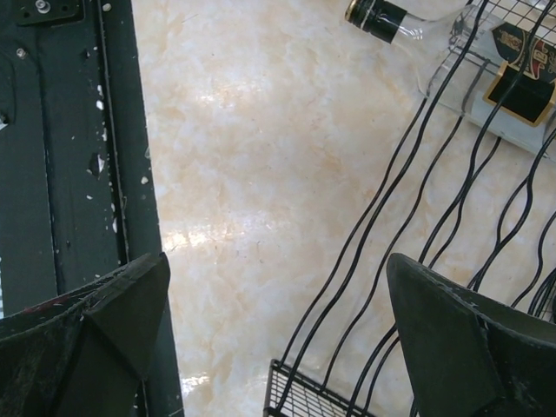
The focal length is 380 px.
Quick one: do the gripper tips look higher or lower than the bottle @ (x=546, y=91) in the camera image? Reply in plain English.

In the camera image, the gripper tips appear lower than the bottle @ (x=546, y=91).

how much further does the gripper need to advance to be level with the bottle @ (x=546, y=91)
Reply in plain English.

178 mm ahead.

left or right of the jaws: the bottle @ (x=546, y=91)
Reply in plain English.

Right.

